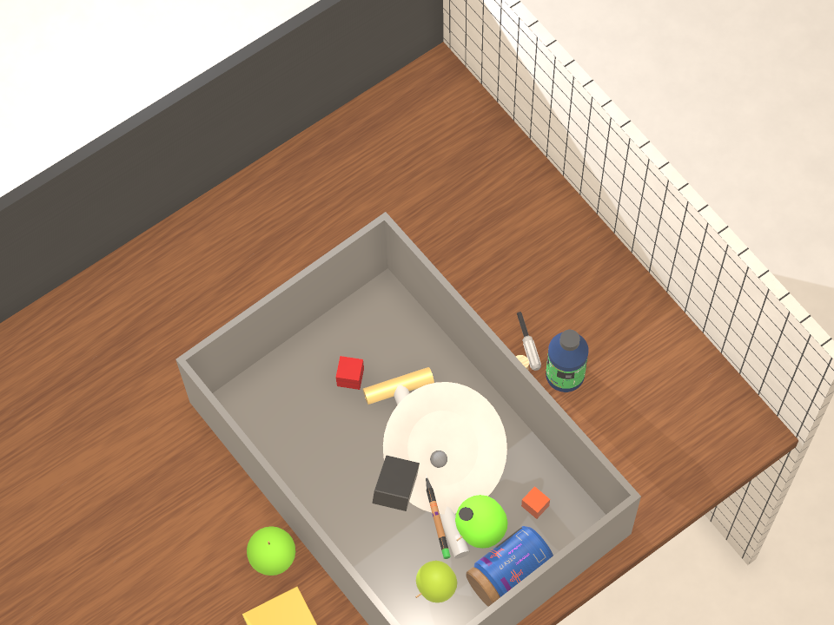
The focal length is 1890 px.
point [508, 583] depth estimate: 9.1 feet
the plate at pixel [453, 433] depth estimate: 9.5 feet
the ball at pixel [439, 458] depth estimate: 9.4 feet
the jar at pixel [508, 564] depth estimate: 9.1 feet
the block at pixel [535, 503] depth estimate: 9.4 feet
